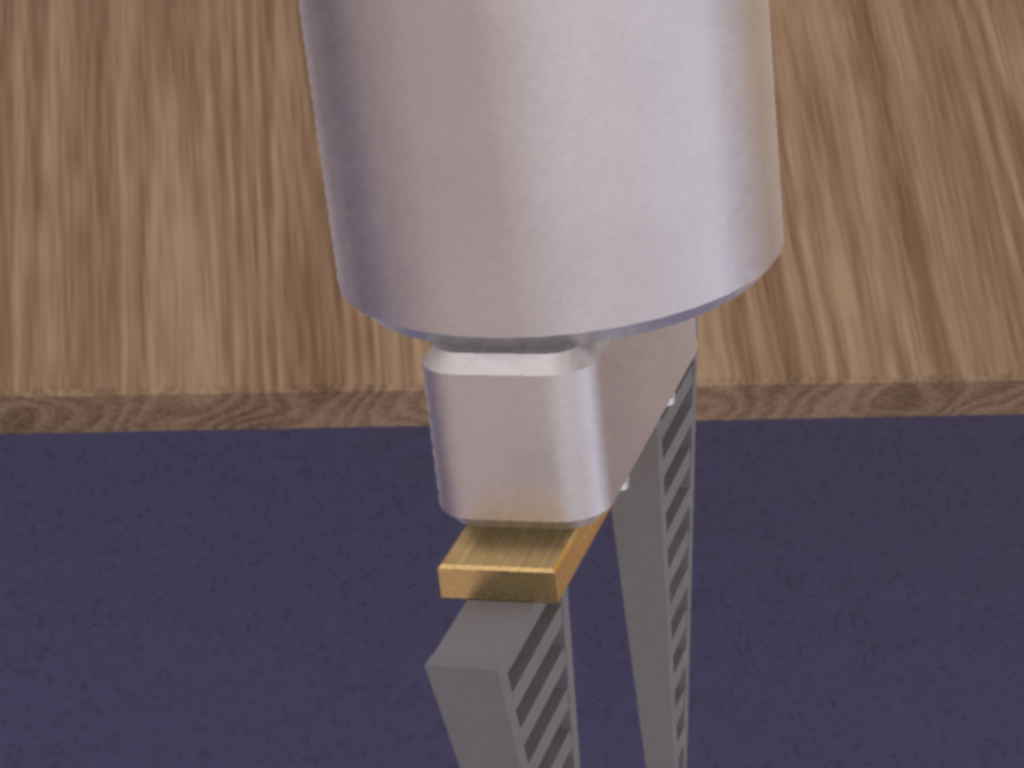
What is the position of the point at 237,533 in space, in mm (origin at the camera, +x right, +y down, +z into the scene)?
(-180, 98, 1525)

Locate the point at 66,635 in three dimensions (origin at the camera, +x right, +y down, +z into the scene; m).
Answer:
(-0.282, 0.159, 1.473)

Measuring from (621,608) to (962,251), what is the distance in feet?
2.446

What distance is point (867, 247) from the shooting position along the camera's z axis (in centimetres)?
82.3

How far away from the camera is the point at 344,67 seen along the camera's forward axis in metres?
0.347

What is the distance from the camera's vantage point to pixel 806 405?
809mm

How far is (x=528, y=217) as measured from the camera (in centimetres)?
34.2

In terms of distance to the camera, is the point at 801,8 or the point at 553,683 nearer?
the point at 553,683

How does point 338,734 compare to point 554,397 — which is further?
point 338,734

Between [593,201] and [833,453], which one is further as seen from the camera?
[833,453]

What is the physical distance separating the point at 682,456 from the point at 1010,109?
454 mm

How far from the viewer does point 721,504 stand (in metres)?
1.592

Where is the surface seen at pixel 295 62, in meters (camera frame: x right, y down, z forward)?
(-0.076, -0.113, 0.822)

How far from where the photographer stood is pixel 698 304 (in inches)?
13.92

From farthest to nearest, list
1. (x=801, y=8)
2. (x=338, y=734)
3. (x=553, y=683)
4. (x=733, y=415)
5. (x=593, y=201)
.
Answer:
(x=338, y=734), (x=801, y=8), (x=733, y=415), (x=553, y=683), (x=593, y=201)

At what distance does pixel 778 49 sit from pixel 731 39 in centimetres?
52.3

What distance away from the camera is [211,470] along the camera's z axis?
1544 mm

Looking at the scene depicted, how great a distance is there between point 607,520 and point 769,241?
121.3 centimetres

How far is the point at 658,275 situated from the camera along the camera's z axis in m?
0.348

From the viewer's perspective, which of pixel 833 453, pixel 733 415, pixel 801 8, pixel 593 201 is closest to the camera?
pixel 593 201

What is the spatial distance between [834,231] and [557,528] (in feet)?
1.578

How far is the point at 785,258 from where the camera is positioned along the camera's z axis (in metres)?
0.815

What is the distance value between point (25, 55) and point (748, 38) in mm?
503
